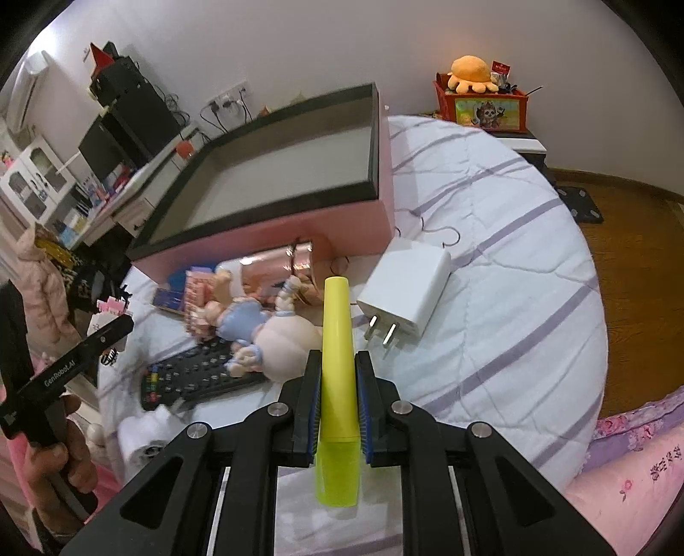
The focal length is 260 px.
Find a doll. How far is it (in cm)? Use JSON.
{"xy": [257, 325], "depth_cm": 14.8}
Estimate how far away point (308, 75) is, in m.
0.819
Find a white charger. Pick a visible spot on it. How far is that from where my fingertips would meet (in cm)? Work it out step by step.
Where the fingertips would meet: at (339, 366), depth ≈ 12.9 cm
White charger: at (406, 291), depth ≈ 13.9 cm
Forward = object depth − fingertip depth = 13.9 − 12.9 = 1.0 cm
Right of the fingertips ≈ 3.6 cm
Down from the fingertips ≈ -3.8 cm
Total distance = √(forward² + right² + down²) = √(1.0² + 3.6² + (-3.8)²) = 5.3 cm
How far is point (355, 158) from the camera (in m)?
0.255
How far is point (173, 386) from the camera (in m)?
0.172
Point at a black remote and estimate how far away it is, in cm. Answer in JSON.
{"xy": [201, 377], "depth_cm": 16.7}
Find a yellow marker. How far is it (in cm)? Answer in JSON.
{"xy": [337, 342], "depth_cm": 11.1}
